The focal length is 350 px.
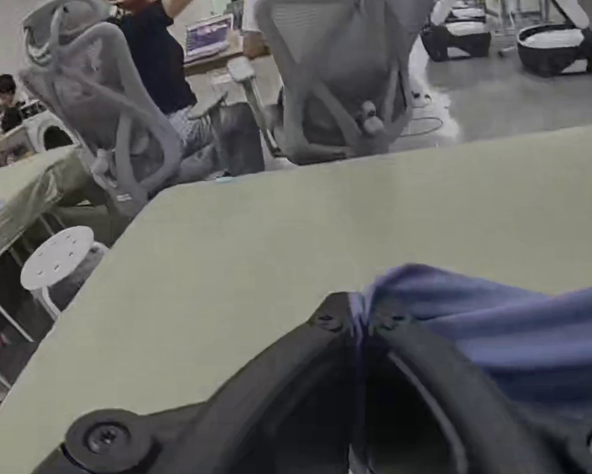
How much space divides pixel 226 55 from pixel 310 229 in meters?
1.152

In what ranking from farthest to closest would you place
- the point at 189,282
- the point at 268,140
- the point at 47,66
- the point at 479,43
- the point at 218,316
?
the point at 479,43 → the point at 268,140 → the point at 47,66 → the point at 189,282 → the point at 218,316

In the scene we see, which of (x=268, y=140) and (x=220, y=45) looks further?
(x=220, y=45)

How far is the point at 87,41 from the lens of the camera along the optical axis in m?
0.824

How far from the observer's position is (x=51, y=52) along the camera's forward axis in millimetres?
817

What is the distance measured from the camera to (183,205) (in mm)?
977

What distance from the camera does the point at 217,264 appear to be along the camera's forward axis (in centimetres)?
73.2

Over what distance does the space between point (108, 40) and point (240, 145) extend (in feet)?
2.098

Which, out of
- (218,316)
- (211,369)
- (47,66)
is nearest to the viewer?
(211,369)

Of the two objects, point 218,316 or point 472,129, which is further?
point 472,129

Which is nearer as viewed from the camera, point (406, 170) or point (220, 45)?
point (406, 170)

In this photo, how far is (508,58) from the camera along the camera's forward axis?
255.6 cm

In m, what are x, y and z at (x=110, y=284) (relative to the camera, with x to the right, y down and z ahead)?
(-0.434, 0.130, 0.777)

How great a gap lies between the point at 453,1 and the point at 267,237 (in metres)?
3.264

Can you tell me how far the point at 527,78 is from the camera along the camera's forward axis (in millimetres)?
2115

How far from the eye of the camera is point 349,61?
0.850 metres

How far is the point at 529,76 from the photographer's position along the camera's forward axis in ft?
6.956

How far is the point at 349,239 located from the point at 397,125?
0.584 meters

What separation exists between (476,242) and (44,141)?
8.896 ft

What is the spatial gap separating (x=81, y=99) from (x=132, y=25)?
337 millimetres

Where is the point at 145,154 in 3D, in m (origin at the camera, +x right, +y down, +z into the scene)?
(-0.531, -0.260, 1.158)

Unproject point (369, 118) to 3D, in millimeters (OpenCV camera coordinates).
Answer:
(210, -343, 973)

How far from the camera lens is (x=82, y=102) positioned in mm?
989
